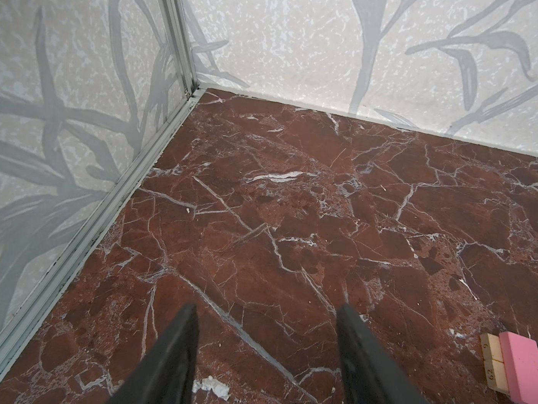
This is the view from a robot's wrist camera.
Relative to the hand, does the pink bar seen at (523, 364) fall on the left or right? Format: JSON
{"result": "right"}
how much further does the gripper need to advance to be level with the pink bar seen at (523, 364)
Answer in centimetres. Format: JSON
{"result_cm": 9.4}
